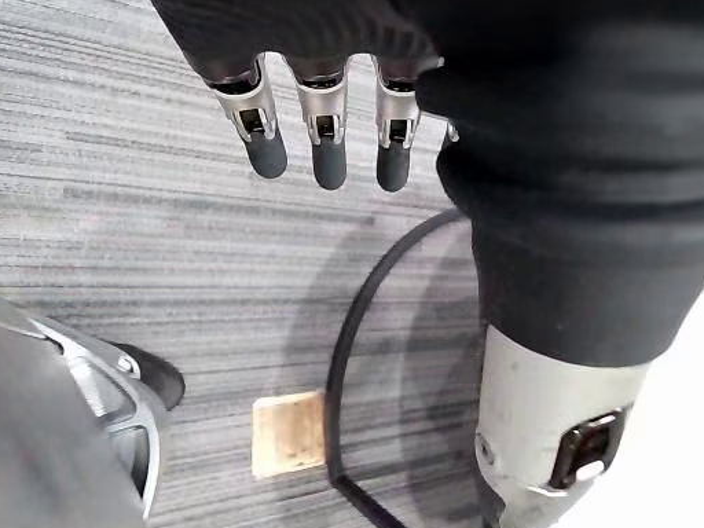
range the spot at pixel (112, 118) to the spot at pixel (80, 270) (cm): 19
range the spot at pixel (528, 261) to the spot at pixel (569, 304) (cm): 1
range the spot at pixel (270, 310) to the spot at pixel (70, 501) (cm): 45
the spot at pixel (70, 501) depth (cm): 16
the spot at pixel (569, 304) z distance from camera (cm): 6
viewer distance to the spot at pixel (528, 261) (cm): 6
